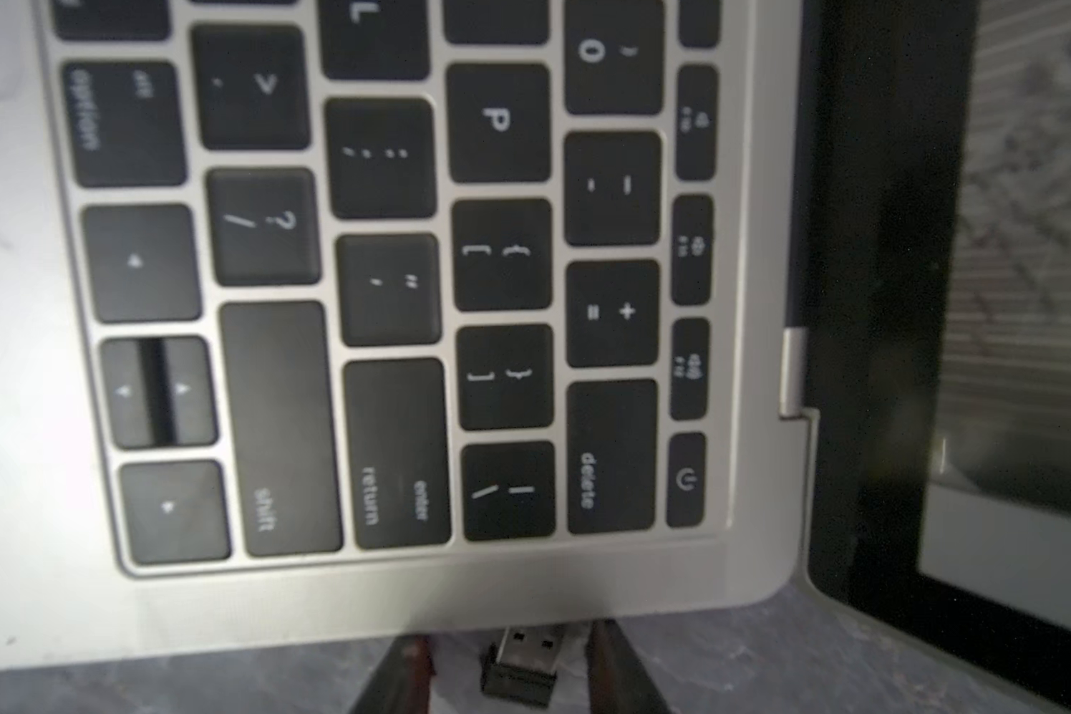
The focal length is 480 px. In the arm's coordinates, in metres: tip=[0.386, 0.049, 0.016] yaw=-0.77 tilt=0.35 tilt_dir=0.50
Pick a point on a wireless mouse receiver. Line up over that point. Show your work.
Wireless mouse receiver: at (521, 662)
Going straight down, the gripper lands at: (506, 647)
Offset right in the image ~ 0.003 m
Offset up in the image ~ -0.004 m
Image right, in the arm's axes = (cos(yaw), sin(yaw)) = (cos(-0.77), sin(-0.77)) = (0.718, -0.696)
Image up, in the arm's axes = (-sin(yaw), cos(yaw)) = (0.696, 0.718)
Move = offset right * image right + offset up * image up = 0.003 * (0.718, -0.696) + (-0.004) * (0.696, 0.718) = (-0.001, -0.005) m
New position = tip + move = (0.386, 0.049) + (-0.001, -0.005) = (0.385, 0.044) m
Length of the move = sqrt((-0.001)**2 + (-0.005)**2) = 0.005 m
Lined up to begin with (within 0.02 m)? 0.005 < 0.02, so yes
